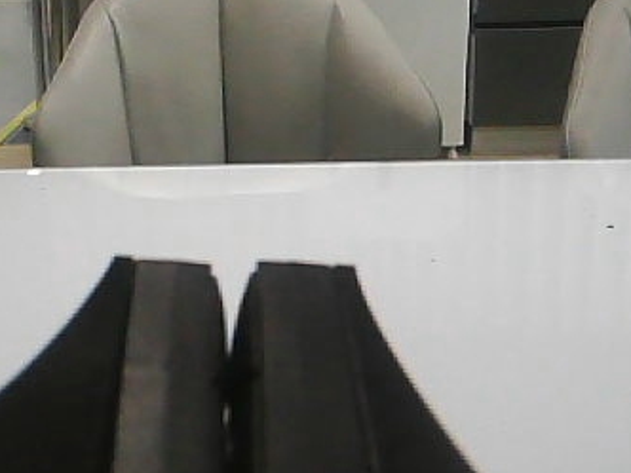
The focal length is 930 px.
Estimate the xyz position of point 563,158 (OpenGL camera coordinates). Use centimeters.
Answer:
(26.5, 8.5, -102.9)

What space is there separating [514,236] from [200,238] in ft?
0.808

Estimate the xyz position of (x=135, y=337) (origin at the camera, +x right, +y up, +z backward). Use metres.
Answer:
(-0.018, -0.010, -0.097)

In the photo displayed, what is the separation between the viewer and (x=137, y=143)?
115.2 cm

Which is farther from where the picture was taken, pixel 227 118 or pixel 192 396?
pixel 227 118

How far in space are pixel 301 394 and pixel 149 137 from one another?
3.599 ft

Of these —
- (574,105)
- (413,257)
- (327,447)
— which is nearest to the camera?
(327,447)

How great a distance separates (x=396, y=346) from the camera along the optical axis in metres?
0.584

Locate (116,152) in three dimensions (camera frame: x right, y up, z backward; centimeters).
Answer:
(-24.1, 10.0, -111.6)

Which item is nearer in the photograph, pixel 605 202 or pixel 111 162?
pixel 605 202

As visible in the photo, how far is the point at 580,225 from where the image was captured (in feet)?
2.552

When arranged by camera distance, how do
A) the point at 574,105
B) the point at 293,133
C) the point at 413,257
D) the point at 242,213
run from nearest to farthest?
the point at 413,257, the point at 242,213, the point at 574,105, the point at 293,133

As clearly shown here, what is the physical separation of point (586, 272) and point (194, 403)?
0.634 meters

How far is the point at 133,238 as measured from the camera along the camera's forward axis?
0.746 metres

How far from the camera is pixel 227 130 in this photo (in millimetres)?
1203

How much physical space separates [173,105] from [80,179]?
0.999 feet

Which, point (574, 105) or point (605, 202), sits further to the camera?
point (574, 105)

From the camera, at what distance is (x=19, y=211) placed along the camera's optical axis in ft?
2.638

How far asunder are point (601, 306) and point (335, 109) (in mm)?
581

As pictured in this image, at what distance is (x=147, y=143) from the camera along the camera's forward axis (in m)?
1.158

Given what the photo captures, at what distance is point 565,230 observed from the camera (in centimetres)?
76.4

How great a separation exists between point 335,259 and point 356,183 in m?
0.181

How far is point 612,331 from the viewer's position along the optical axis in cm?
60.7
